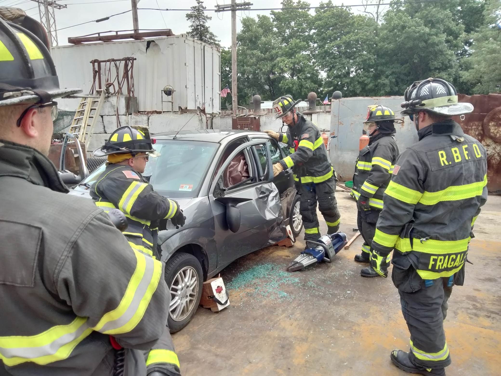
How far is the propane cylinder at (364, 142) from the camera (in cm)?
857.8
